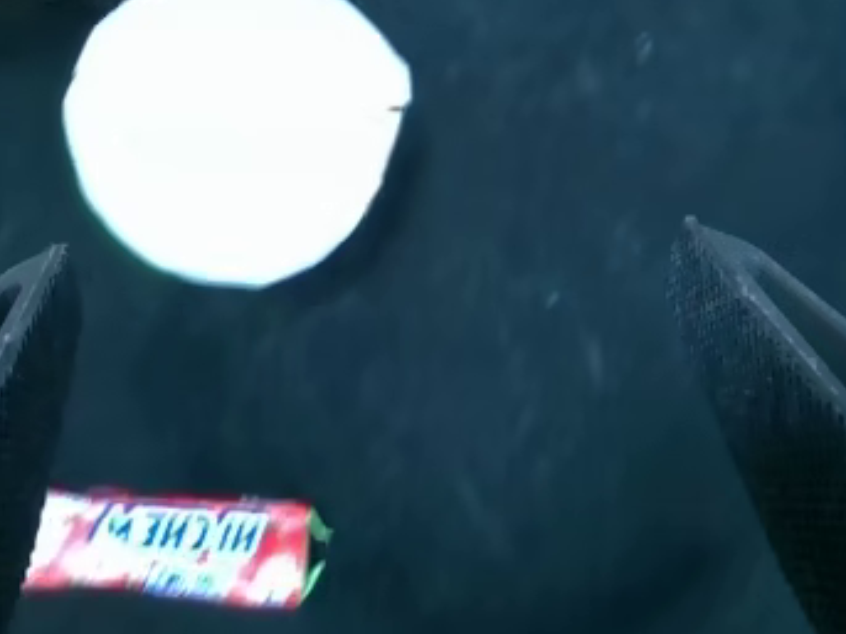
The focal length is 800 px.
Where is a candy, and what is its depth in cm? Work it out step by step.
Position in the image: (176, 551)
Edge pixels: (167, 595), (173, 497)
Size in the image = √((173 - 167)² + (595 - 497)²) = 98 px
Physical size ≈ 2.8 cm
Distance from the camera = focal length × physical size / size in the image = 800 × 2.8 / 98 = 22.9 cm
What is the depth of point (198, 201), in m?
0.248
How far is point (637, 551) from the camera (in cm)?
27.5
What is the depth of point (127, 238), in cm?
24.7
